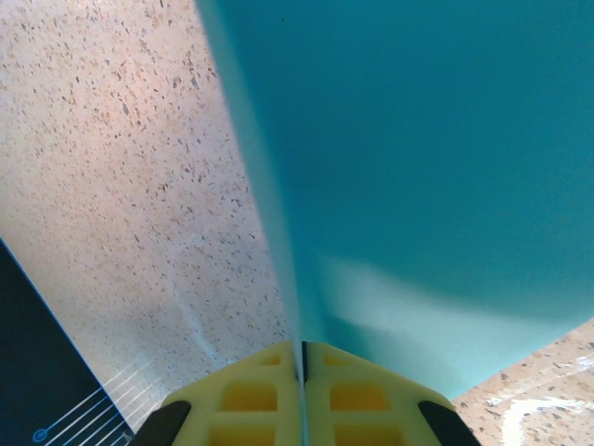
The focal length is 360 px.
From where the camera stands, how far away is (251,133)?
12.3 centimetres

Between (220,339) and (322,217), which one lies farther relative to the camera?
(220,339)

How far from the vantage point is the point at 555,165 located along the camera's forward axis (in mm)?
74

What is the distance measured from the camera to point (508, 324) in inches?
3.77

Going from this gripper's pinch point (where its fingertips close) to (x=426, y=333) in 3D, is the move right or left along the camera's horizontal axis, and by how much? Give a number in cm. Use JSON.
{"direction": "right", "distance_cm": 3.9}

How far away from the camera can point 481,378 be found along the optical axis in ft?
0.367

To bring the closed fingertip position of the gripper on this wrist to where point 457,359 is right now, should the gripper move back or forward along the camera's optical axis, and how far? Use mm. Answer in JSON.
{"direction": "forward", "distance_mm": 18}

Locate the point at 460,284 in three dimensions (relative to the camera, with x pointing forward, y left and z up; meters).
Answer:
(0.099, -0.044, -0.016)

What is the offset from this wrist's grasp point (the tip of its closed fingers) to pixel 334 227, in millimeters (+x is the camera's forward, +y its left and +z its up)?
(24, -10, 34)

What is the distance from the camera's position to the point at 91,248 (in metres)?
0.284

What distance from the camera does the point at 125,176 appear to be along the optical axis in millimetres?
195

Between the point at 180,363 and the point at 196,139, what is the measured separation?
20.2cm

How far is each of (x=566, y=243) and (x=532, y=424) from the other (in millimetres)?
66

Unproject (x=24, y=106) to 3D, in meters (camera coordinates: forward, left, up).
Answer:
(0.236, 0.180, 0.079)

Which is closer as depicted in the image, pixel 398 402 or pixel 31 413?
pixel 398 402

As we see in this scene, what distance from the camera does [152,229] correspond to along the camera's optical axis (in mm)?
205

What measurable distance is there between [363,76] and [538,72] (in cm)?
3.7

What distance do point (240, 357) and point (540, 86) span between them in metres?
0.193

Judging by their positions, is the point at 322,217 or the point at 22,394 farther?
the point at 22,394

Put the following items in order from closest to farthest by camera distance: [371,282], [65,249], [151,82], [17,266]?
[371,282] < [151,82] < [65,249] < [17,266]

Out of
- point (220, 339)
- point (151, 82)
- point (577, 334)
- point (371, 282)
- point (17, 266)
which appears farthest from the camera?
point (17, 266)

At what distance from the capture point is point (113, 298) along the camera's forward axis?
0.308m

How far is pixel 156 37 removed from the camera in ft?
0.436

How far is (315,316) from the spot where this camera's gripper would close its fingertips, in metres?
0.048

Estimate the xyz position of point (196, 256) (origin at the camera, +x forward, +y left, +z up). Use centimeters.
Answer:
(18.9, 5.3, -1.6)

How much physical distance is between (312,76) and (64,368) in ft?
2.087

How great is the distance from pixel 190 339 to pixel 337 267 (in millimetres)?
162
